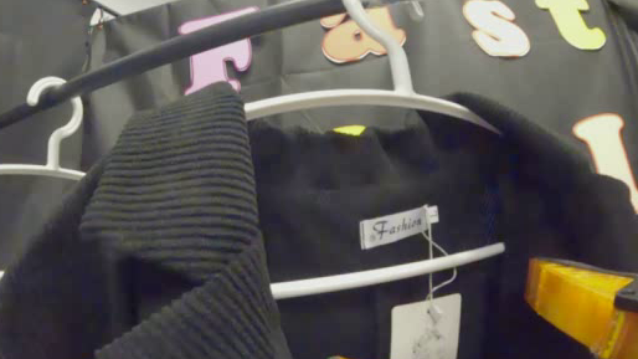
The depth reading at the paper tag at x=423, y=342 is 22.2 cm.
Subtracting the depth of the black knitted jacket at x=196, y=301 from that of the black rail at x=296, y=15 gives 14.7 cm.
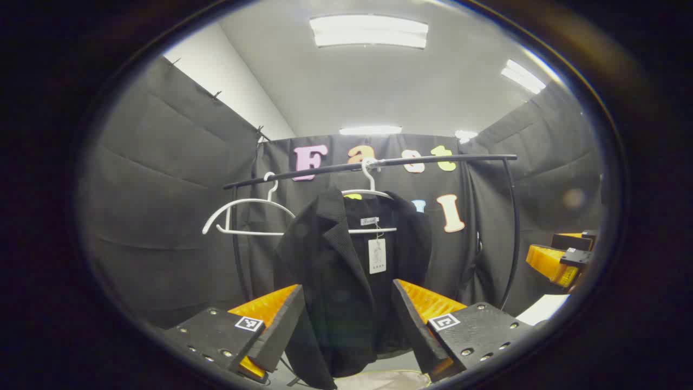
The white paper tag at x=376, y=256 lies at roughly 40.6 cm from the camera.
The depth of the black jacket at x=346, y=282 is 28.6 cm.
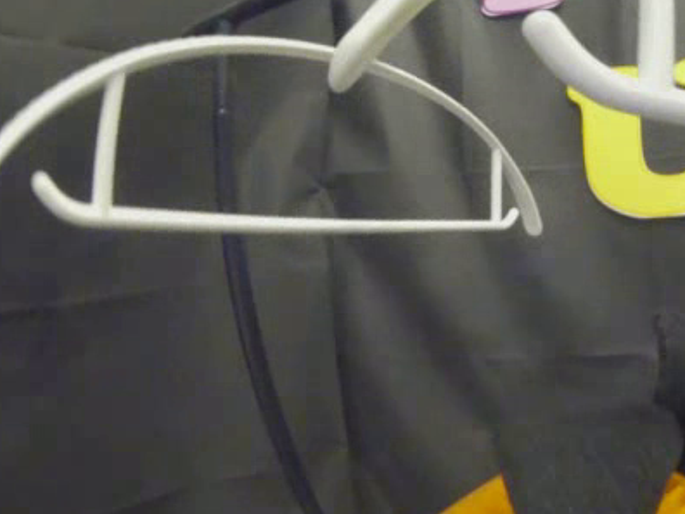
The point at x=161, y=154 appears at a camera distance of 87.7 cm.
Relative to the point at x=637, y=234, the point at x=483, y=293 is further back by 16.5 cm.
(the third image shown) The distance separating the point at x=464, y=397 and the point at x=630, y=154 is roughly 58.6 cm.
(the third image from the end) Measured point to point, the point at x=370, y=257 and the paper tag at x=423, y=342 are 7.6 cm apart.
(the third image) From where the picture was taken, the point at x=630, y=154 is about 81.2 cm away.
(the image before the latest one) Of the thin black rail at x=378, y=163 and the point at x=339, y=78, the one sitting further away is the point at x=339, y=78.
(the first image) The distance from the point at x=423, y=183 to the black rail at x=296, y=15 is 14.5 cm.
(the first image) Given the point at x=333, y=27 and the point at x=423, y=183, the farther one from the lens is the point at x=333, y=27.
